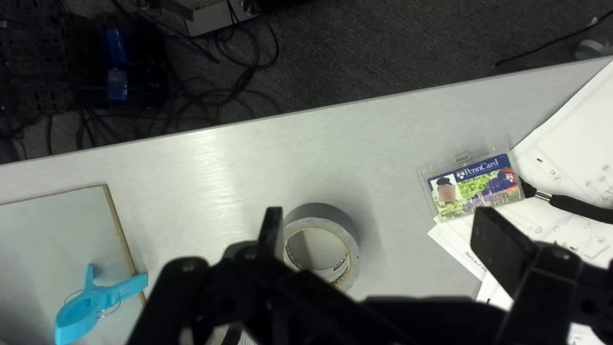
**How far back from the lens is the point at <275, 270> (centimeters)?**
It's roughly 10.4 centimeters from the lens.

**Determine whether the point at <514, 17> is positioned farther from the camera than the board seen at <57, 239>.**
Yes.

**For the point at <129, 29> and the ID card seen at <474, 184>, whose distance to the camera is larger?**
The point at <129, 29> is more distant.

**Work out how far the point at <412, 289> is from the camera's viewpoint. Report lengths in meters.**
Looks like 0.435 meters.

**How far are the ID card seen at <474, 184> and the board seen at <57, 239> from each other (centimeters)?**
~52.3 centimeters

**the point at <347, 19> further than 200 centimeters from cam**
No.

